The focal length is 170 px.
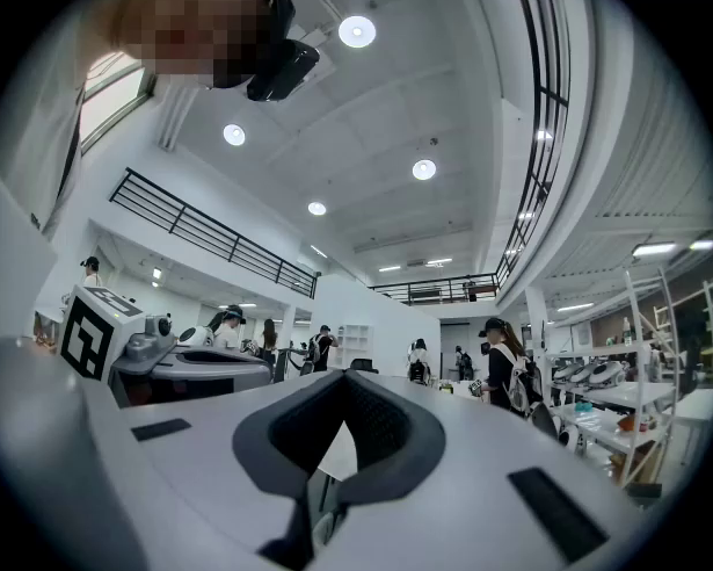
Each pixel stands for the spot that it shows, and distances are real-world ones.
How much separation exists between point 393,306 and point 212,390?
4.332m

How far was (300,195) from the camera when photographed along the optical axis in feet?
15.484

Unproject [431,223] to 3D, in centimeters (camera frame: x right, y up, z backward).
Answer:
(256.0, 209.1, -551.7)

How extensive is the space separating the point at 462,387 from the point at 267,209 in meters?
5.762

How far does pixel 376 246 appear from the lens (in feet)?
22.269

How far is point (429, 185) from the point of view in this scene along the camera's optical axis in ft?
13.996

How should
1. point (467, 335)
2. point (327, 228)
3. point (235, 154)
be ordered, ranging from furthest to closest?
point (327, 228) → point (467, 335) → point (235, 154)

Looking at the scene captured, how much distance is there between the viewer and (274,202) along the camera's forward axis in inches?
176.16

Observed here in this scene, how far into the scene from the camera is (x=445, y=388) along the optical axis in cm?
191.3

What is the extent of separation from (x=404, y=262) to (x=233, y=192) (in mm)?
6406

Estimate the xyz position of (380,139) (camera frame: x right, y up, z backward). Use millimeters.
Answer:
(597, 3355, -3345)

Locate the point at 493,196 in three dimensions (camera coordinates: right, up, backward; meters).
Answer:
(3.329, 2.130, -3.389)

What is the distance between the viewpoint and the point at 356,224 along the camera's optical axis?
19.270ft

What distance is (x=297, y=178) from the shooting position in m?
4.186

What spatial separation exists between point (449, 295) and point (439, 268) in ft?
5.493

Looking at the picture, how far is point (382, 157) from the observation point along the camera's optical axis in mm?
3731

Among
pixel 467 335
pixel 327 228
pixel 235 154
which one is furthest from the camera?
pixel 327 228

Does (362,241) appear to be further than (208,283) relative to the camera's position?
Yes

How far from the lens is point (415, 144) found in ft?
10.946

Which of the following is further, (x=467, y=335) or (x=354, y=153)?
(x=467, y=335)

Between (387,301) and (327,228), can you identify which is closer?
(387,301)

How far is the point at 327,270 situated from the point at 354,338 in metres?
3.024

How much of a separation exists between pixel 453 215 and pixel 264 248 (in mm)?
5775
